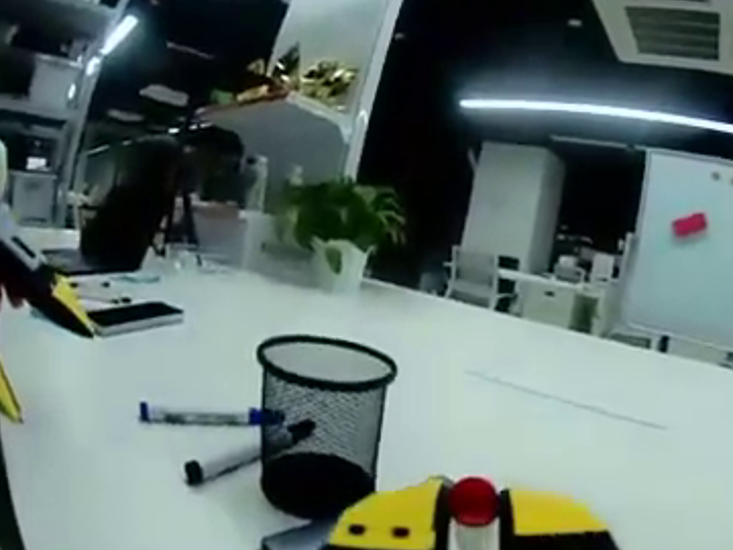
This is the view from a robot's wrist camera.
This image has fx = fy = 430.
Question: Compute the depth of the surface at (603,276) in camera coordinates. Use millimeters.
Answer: 4993 mm

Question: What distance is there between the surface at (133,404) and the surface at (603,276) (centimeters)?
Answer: 570.3 cm

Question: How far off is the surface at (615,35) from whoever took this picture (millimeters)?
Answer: 2108 mm

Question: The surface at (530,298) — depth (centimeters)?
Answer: 315.9 cm

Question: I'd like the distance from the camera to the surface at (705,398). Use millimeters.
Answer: 536 mm

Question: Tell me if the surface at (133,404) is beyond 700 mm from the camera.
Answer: No

